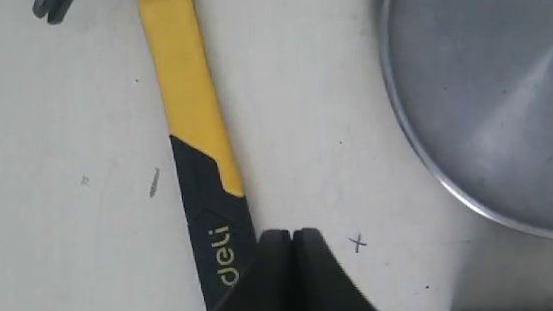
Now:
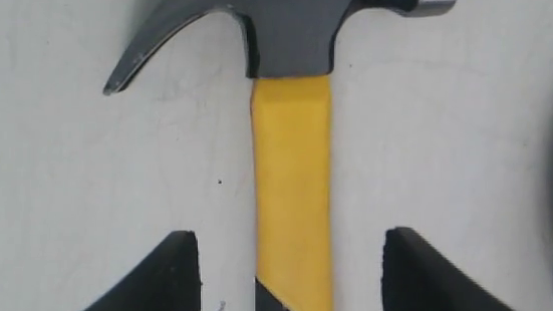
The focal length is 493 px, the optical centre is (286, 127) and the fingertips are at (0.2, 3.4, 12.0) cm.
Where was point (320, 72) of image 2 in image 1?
out of view
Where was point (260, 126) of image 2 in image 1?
[146, 22]
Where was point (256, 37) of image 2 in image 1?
out of view
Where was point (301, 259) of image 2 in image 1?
[194, 110]
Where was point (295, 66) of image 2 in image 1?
out of view
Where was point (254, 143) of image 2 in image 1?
[145, 37]
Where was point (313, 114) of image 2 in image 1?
[180, 8]
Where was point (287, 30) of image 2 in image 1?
out of view
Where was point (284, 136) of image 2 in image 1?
[162, 25]
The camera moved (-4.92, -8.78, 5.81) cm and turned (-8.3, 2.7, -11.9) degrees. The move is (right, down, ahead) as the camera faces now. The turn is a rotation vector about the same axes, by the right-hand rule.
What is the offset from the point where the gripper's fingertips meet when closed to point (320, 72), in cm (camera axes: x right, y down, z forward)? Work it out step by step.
Match in image 1: out of view, so can't triangulate
Depth by eye: about 14.3 cm
Right of the camera = (x - centre x) * depth / focal length = (320 - 286) * 14.3 / 493 = 1.0 cm
Down from the camera = (y - centre y) * depth / focal length = (72 - 127) * 14.3 / 493 = -1.6 cm
Offset = (right, down, depth) - fingertips = (1.0, -1.6, 14.3) - (0.2, 3.4, 12.0) = (0.8, -5.0, 2.3) cm
Between the fingers? no
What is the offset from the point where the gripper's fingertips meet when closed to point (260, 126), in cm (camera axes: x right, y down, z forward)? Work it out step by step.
Match in image 1: (146, 22)
Lens distortion: small
Corrected for the turn = (146, 22) rotated by (8.3, -2.7, 11.9) degrees = (147, -89)
Parallax in y = -89 - 126 = -215 px
Pixels from centre = -89 - 127 = -216 px
Depth = (focal length * move down - pixels from centre * move ahead) / parallax = (493 * (-8.78) - (-216) * 5.81) / (-215) = (-4328.54 - (-1254.96)) / (-215) = -3073.58 / (-215) = 14.3 cm
Right of the camera = (x - centre x) * depth / focal length = (260 - 286) * 14.3 / 493 = -0.8 cm
Down from the camera = (y - centre y) * depth / focal length = (126 - 127) * 14.3 / 493 = 0.0 cm
Offset = (right, down, depth) - fingertips = (-0.8, 0.0, 14.3) - (0.2, 3.4, 12.0) = (-1.0, -3.4, 2.3) cm
Between the fingers? no
